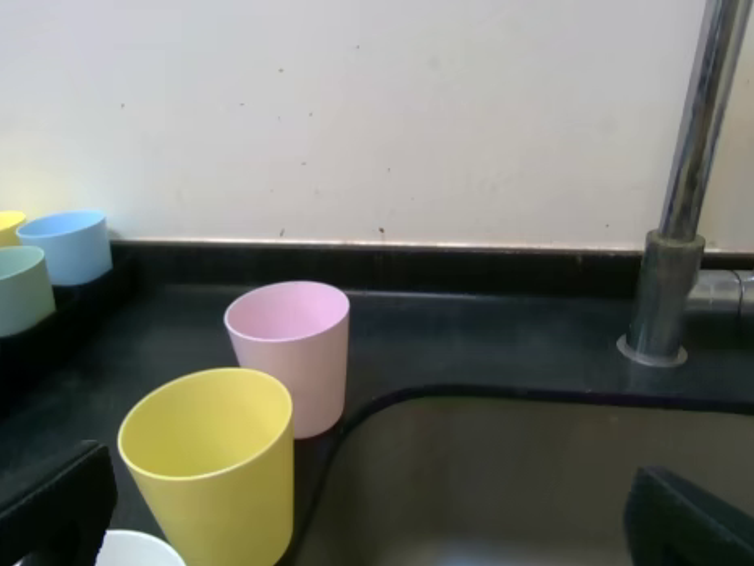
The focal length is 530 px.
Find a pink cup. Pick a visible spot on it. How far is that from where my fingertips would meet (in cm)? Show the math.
Where the fingertips would meet: pixel (371, 459), depth ≈ 9.9 cm
Pink cup: pixel (293, 354), depth ≈ 31.3 cm
Forward = object depth - fingertip depth = 31.3 - 9.9 = 21.4 cm
Right of the fingertips ≈ -4.5 cm
Down from the fingertips ≈ 0.4 cm
Distance = √(forward² + right² + down²) = √(21.4² + (-4.5)² + 0.4²) = 21.9 cm
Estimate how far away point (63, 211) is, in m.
0.571
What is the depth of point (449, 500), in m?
0.311
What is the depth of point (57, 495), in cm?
7.6
